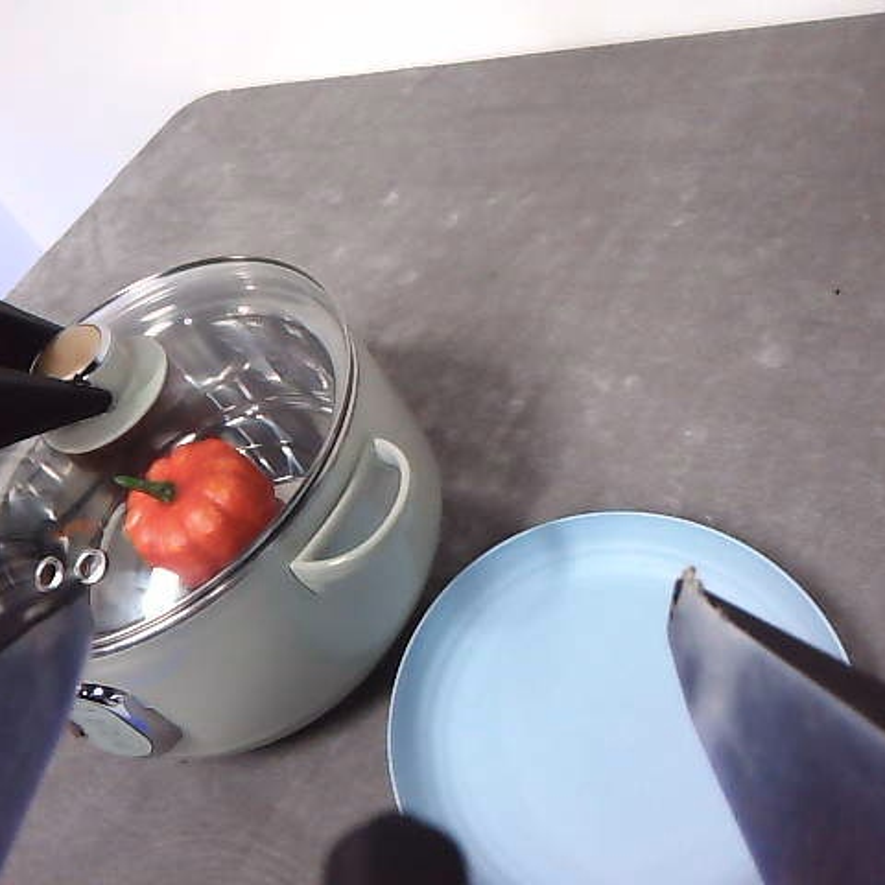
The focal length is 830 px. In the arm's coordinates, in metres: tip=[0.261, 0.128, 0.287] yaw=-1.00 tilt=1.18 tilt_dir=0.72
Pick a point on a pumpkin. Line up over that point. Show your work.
Pumpkin: at (200, 507)
Spot straight below the gripper: below the image
Error right in the image ≈ -0.159 m
Error up in the image ≈ 0.197 m
Image right, in the arm's axes = (cos(yaw), sin(yaw)) = (cos(-1.00), sin(-1.00)) = (0.540, -0.841)
Image up, in the arm's axes = (-sin(yaw), cos(yaw)) = (0.841, 0.540)
Move = error right * image right + error up * image up = -0.159 * (0.540, -0.841) + 0.197 * (0.841, 0.540) = (0.080, 0.240) m
New position = tip + move = (0.261, 0.128) + (0.080, 0.240) = (0.341, 0.368) m
Distance to move = sqrt(0.080^2 + 0.240^2) = 0.253 m
Lined up to begin with (within 0.02 m)? 0.253 >= 0.02, so no
